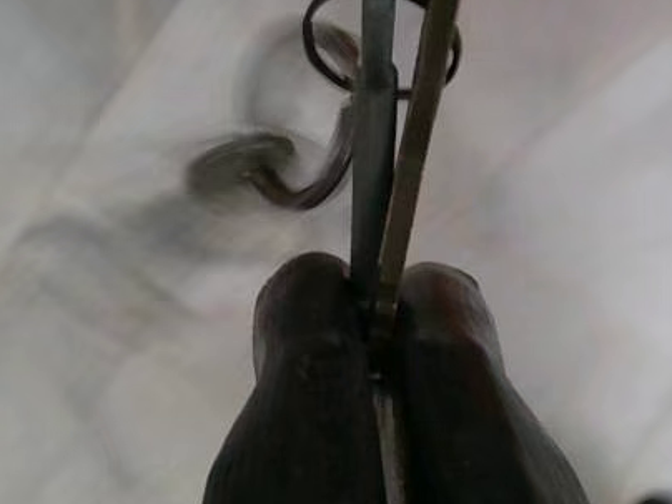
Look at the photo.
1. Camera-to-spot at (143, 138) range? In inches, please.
26.3 inches
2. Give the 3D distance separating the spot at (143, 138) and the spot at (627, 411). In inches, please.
20.6 inches
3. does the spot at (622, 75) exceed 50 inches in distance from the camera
no
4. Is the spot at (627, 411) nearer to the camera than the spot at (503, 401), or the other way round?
the spot at (503, 401)
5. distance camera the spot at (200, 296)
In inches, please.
25.0 inches
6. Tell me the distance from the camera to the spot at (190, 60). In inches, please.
26.7 inches
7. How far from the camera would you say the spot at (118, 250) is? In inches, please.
25.6 inches
